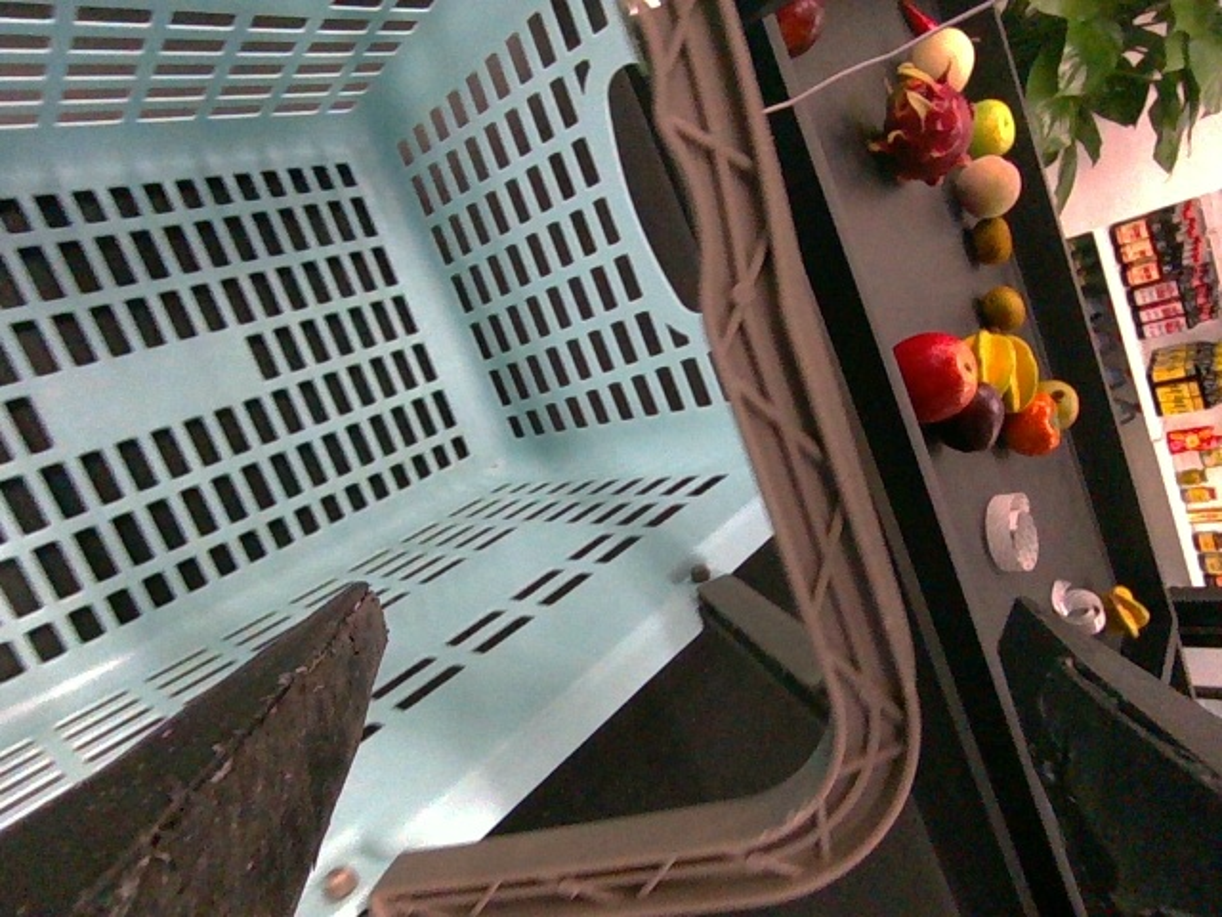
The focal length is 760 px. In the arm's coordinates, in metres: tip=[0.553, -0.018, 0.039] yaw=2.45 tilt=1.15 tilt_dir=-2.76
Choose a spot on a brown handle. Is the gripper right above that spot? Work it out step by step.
Brown handle: pixel (802, 572)
Where the gripper would land: (73, 713)
Error right in the picture ≈ 0.018 m
Error up in the picture ≈ 0.007 m
Picture right, in the arm's axes = (cos(yaw), sin(yaw)) = (cos(2.45), sin(2.45)) = (-0.770, 0.638)
Picture up, in the arm's axes = (-sin(yaw), cos(yaw)) = (-0.638, -0.770)
Move = error right × picture right + error up × picture up = 0.018 × (-0.770, 0.638) + 0.007 × (-0.638, -0.770) = (-0.018, 0.006) m
Goal = tip + move = (0.553, -0.018) + (-0.018, 0.006) = (0.535, -0.012) m
Length of the move = √((-0.018)² + 0.006²) = 0.019 m
Lined up (within 0.02 m)? 0.019 < 0.02, so yes
